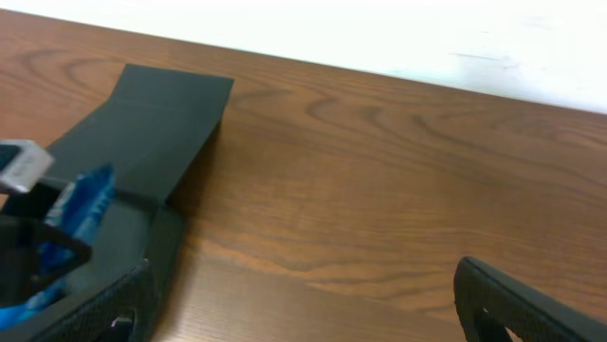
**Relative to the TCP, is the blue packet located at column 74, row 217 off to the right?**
no

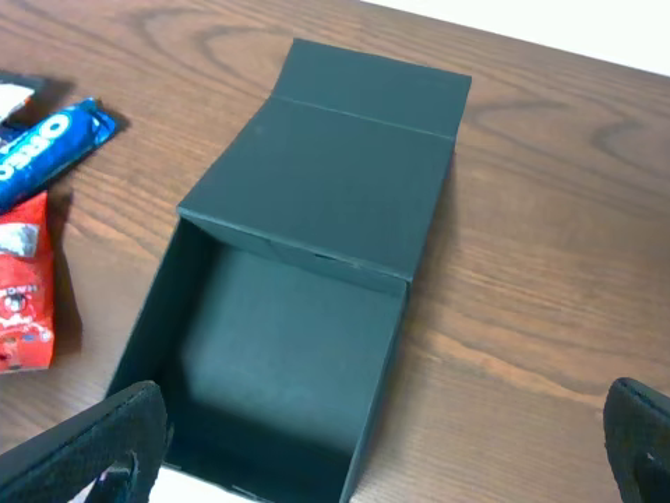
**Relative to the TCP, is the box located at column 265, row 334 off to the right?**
no

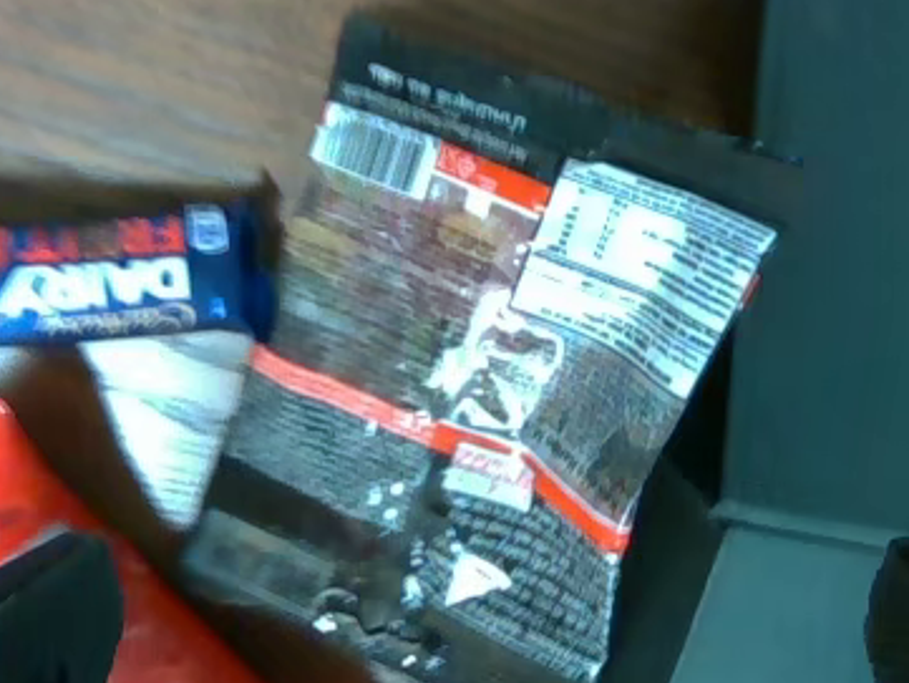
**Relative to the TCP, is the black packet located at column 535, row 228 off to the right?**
yes

